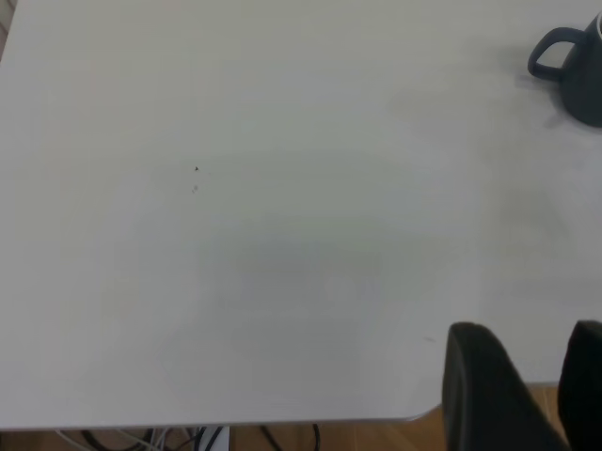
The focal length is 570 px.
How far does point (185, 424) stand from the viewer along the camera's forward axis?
18.07 inches

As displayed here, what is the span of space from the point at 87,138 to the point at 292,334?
288mm

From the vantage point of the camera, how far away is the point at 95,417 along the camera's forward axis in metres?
0.46

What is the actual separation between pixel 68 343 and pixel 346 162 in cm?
29.6

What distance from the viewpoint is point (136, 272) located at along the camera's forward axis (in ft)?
1.69

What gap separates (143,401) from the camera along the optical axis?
46.6 centimetres

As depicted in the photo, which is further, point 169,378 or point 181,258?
point 181,258

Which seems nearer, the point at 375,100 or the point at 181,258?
the point at 181,258

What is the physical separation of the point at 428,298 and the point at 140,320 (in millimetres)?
247

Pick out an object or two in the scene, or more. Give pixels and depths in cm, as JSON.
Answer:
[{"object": "cup", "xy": [578, 81], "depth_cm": 53.1}]

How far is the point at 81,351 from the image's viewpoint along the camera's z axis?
485mm

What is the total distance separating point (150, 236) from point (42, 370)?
142mm

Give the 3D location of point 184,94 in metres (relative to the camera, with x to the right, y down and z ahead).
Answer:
(-0.126, -0.143, 0.597)

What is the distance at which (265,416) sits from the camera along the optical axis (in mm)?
458

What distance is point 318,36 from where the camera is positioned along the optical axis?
624 millimetres

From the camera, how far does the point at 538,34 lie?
0.61 m

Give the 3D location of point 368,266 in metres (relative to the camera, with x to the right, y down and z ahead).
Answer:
(0.054, 0.030, 0.509)

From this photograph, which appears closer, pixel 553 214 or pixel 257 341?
pixel 257 341
